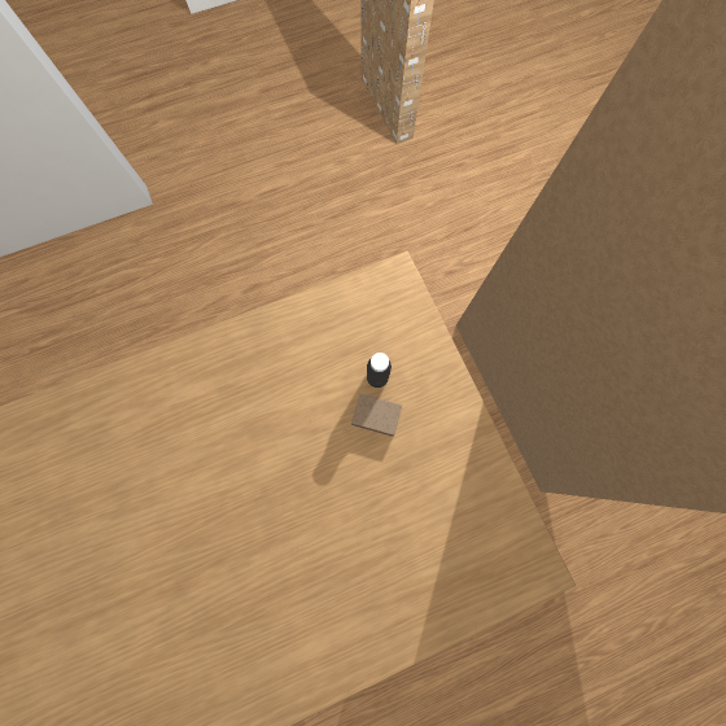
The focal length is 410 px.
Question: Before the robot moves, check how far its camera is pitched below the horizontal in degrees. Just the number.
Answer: 75

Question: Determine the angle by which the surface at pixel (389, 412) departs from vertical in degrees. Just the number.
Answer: 90

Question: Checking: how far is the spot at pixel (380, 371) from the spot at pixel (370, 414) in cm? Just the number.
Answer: 9.9

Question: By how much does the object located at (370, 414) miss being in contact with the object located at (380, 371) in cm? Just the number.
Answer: 2.4

